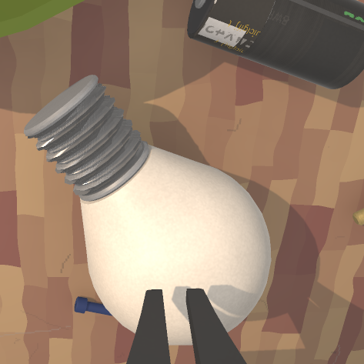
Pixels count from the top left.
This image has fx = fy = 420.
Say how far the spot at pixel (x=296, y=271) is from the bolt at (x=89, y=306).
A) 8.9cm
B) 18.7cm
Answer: A) 8.9cm
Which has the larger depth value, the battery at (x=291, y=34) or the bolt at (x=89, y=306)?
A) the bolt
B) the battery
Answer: A) the bolt
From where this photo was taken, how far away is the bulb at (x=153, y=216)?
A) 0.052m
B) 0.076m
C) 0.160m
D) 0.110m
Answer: D) 0.110m
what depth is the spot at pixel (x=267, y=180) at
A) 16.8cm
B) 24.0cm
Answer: A) 16.8cm
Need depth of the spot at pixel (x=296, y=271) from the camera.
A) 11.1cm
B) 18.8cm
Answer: B) 18.8cm
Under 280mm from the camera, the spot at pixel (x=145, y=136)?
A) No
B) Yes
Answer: B) Yes
